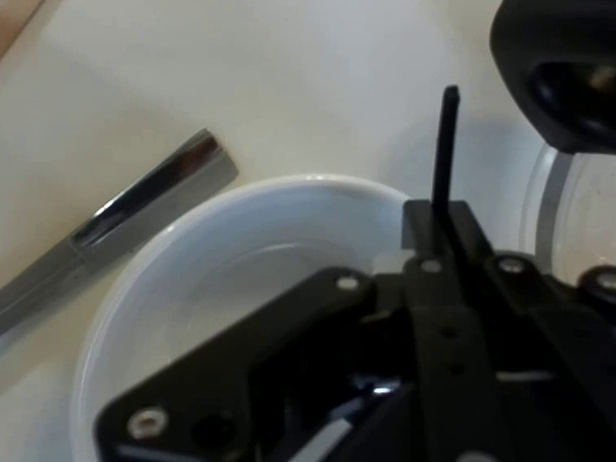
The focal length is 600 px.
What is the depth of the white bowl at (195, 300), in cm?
18.3
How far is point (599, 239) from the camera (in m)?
0.243
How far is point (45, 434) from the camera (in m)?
0.190
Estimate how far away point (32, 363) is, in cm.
18.5
